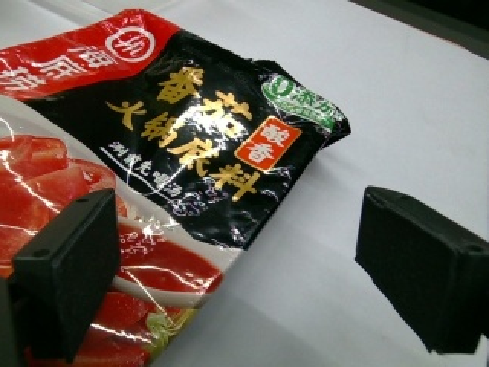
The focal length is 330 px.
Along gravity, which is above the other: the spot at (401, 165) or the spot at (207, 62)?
The spot at (207, 62)
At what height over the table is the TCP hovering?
About 34 mm
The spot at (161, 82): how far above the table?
About 28 mm
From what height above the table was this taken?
About 121 mm
